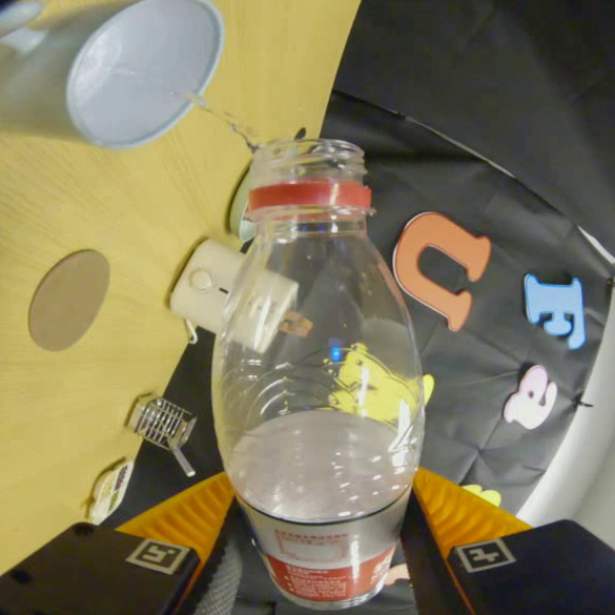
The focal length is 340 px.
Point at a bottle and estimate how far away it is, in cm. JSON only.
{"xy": [315, 367], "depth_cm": 8.4}
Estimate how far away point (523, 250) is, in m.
1.025
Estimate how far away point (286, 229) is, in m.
0.089
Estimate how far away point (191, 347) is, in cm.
75.1
